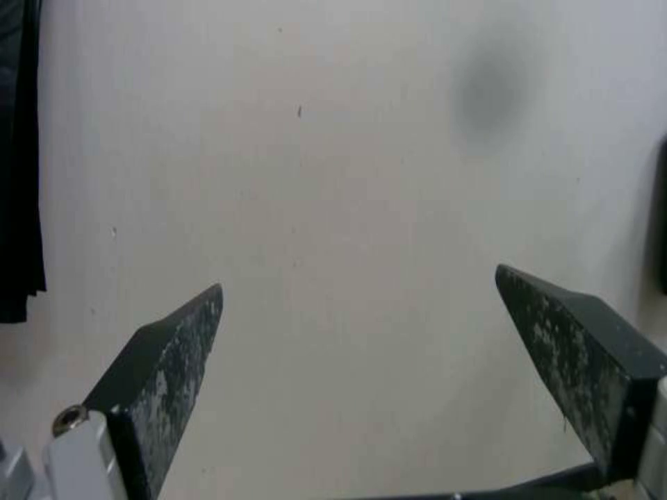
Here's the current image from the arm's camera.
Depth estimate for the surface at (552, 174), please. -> ~61.1 centimetres.
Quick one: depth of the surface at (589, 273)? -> ~66.9 centimetres.
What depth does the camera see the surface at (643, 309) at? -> ~73.4 centimetres.
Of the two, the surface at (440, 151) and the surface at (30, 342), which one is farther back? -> The surface at (440, 151).
